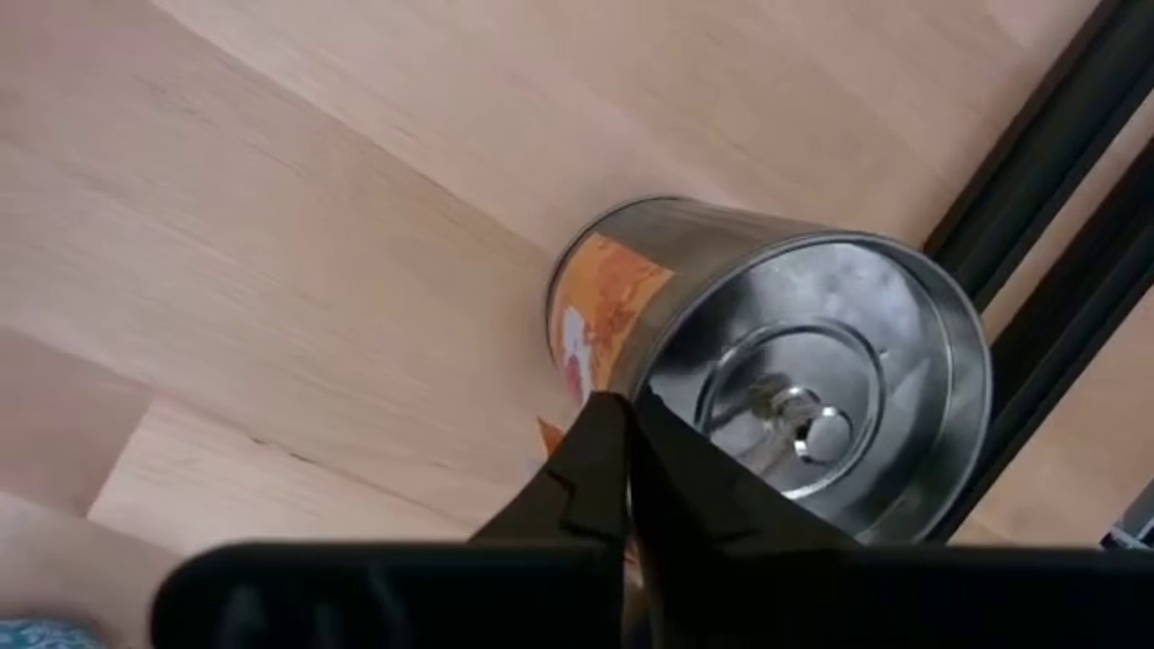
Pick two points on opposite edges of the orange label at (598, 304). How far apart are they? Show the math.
Physical span ≈ 3.7 cm
Opposite edges: (562, 368), (630, 249)
Span in the image = √((630 − 562)² + (368 − 249)²) = 137 px
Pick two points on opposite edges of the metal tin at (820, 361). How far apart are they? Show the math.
Physical span ≈ 11.2 cm
Opposite edges: (577, 238), (980, 442)
Span in the image = √((980 − 577)² + (442 − 238)²) = 452 px
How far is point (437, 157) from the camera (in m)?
0.160
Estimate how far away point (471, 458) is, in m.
0.187
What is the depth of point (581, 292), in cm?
15.3
